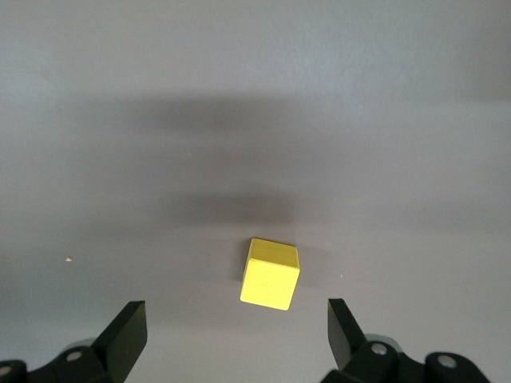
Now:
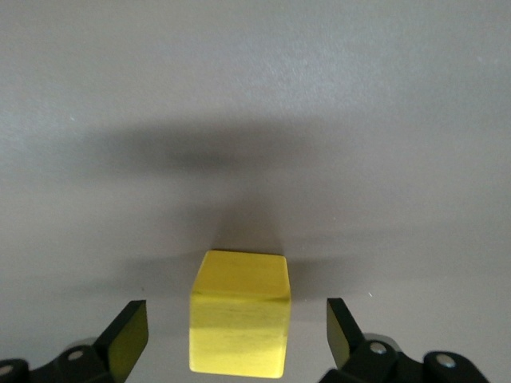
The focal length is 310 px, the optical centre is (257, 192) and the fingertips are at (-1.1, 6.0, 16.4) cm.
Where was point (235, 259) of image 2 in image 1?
[269, 245]
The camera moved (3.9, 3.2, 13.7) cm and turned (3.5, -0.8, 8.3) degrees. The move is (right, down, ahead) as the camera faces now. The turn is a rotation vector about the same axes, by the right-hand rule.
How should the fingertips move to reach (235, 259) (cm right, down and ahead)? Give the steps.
Match in image 1: (269, 245)
Lens distortion: small
Without the rotation = (269, 245) rotated by (-3.5, 0.8, -8.3) degrees = (283, 262)
Disparity in x = 283 − 235 = 48 px
Pixels from centre = 283 − 257 = 26 px
Depth = (focal length × move right − pixels from centre × move ahead) ÷ disparity = (310 × 3.9 − 26 × 13.7) ÷ 48 = (1209 − 356.2) ÷ 48 = 852.8 ÷ 48 = 17.8 cm
Right of the camera = (x − centre x) × depth ÷ focal length = (235 − 257) × 17.8 ÷ 310 = -1.3 cm
Down from the camera = (y − centre y) × depth ÷ focal length = (259 − 192) × 17.8 ÷ 310 = 3.8 cm
From the fingertips = (right, down, depth) − fingertips = (-1.3, 3.8, 17.8) − (-1.1, 6.0, 16.4) = (-0.2, -2.2, 1.4) cm
Between the fingers? no
